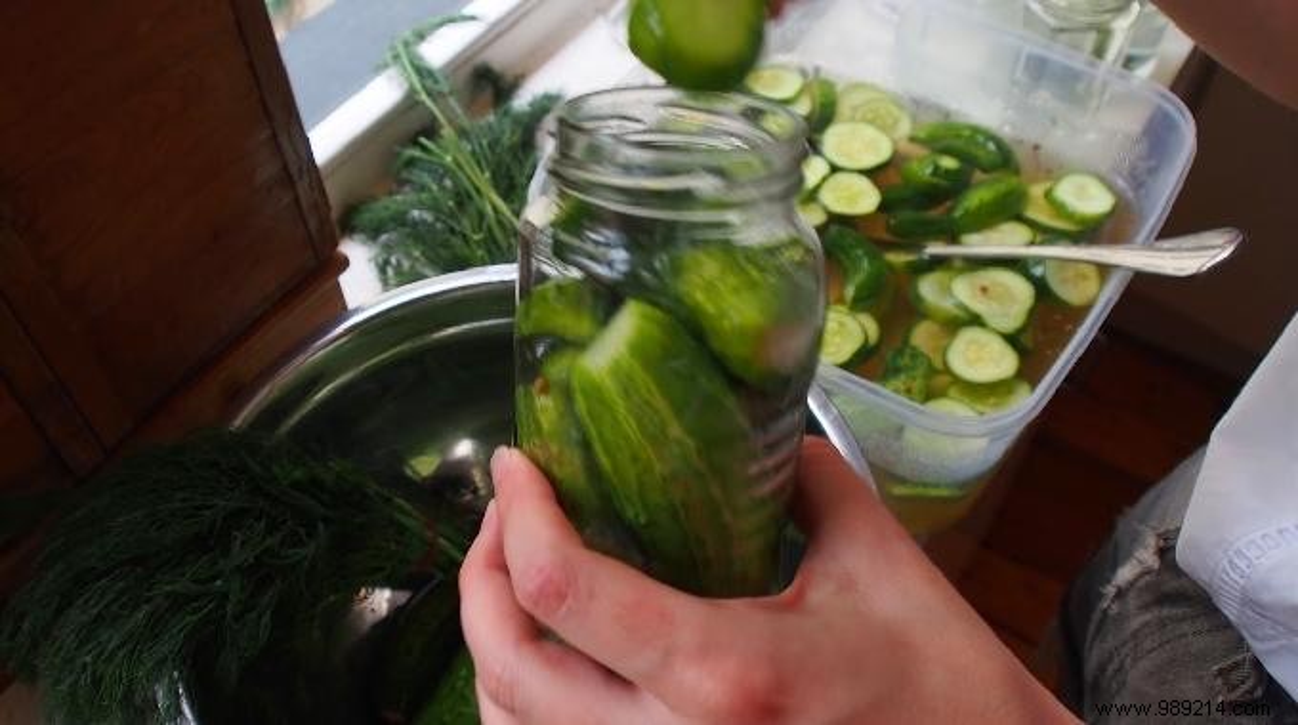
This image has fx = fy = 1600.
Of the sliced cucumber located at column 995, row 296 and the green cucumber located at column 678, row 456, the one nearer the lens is the green cucumber.
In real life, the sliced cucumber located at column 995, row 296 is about 4.0 centimeters long.
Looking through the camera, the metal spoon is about 71.1 centimeters away.
